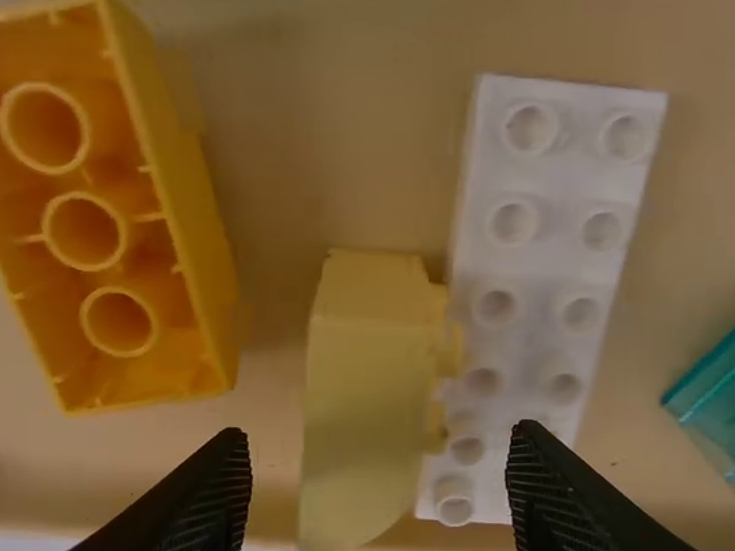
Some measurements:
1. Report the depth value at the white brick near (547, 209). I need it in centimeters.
9.9 centimeters
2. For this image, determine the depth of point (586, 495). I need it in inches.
2.6 inches
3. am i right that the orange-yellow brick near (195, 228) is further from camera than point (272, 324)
no
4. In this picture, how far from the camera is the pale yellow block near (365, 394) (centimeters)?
8.5 centimeters
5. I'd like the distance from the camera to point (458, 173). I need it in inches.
4.0 inches
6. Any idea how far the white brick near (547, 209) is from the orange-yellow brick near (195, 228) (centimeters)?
6.6 centimeters
